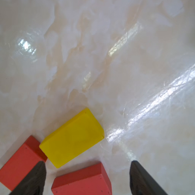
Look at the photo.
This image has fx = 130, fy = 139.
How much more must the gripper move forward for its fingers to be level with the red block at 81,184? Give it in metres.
0.020
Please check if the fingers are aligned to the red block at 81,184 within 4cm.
no
